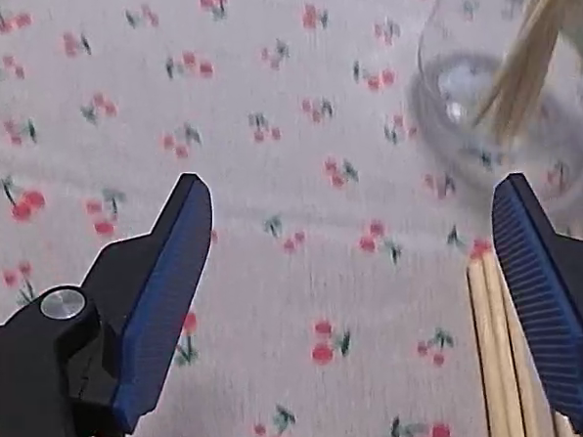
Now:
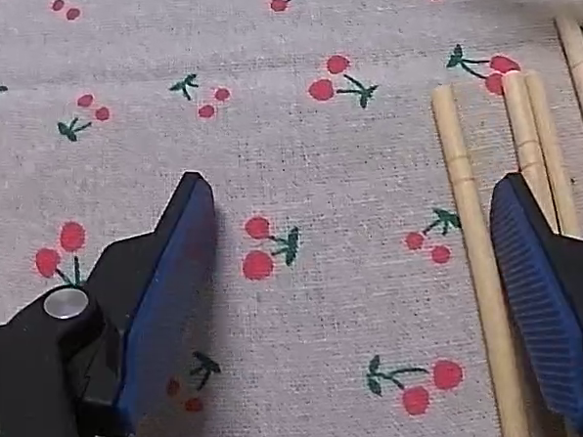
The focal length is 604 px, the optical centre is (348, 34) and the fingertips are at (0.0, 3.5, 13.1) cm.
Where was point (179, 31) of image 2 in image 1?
[266, 186]
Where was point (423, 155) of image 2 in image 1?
[430, 294]
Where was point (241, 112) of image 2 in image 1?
[313, 252]
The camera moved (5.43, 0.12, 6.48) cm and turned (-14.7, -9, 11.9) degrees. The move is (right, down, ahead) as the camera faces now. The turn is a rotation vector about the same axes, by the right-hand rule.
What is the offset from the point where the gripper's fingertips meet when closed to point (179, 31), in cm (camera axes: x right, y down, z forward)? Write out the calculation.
In image 1: (266, 186)
Lens distortion: small
Without the rotation = (266, 186) rotated by (14.7, 9, -11.9) degrees = (378, 32)
Shift in x = 378 - 179 = 199 px
Pixels from centre = 378 - 348 = 30 px
Depth = (focal length × move right - pixels from centre × move ahead) / shift = (604 × 5.43 - 30 × 6.48) / 199 = (3279.72 - 194.4) / 199 = 3085.32 / 199 = 15.5 cm
Right of the camera = (x - centre x) × depth / focal length = (179 - 348) × 15.5 / 604 = -4.3 cm
Down from the camera = (y - centre y) × depth / focal length = (31 - 34) × 15.5 / 604 = -0.1 cm
Offset = (right, down, depth) - fingertips = (-4.3, -0.1, 15.5) - (0.0, 3.5, 13.1) = (-4.3, -3.6, 2.4) cm
Would closing now pinch that exact spot? no
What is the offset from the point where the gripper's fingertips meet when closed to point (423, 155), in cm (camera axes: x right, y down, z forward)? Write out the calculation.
In image 1: (430, 294)
Lens distortion: too large to triangulate
Depth by eye ≈ 13.4 cm
Right of the camera = (x - centre x) × depth / focal length = (423 - 348) × 13.4 / 604 = 1.7 cm
Down from the camera = (y - centre y) × depth / focal length = (155 - 34) × 13.4 / 604 = 2.7 cm
Offset = (right, down, depth) - fingertips = (1.7, 2.7, 13.4) - (0.0, 3.5, 13.1) = (1.7, -0.8, 0.3) cm
Would closing now pinch that exact spot? maybe
